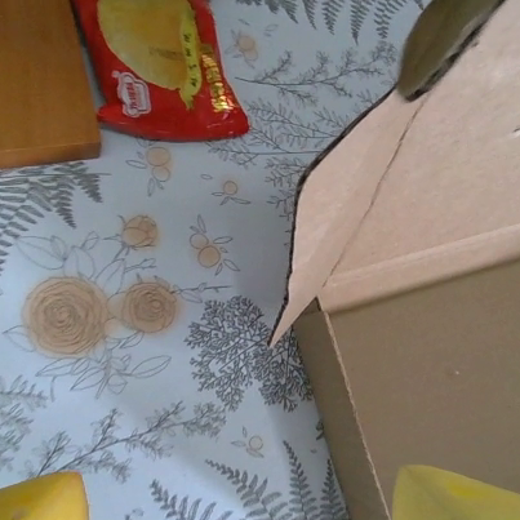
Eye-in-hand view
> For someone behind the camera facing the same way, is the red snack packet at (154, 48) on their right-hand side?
no
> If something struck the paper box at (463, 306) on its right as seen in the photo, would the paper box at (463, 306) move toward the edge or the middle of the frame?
the middle
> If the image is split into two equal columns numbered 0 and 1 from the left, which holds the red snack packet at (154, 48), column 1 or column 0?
column 0
